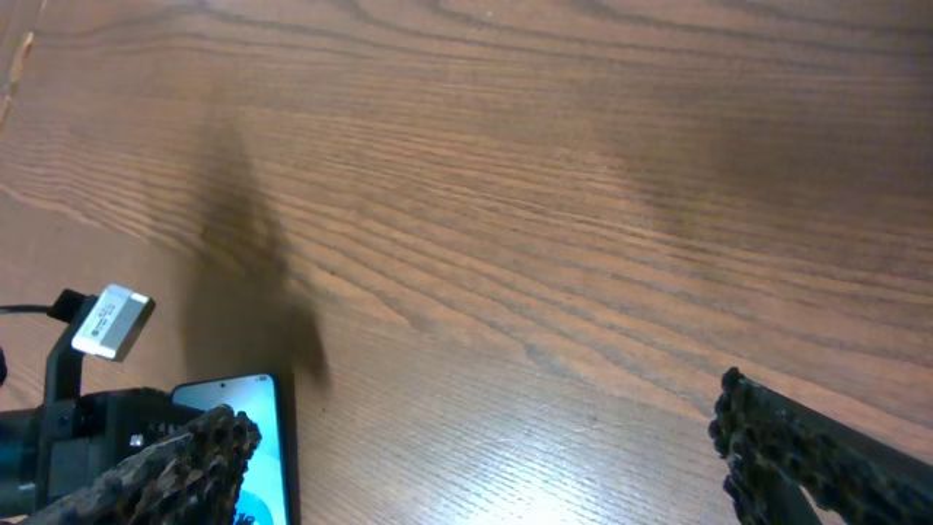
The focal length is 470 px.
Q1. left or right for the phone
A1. left

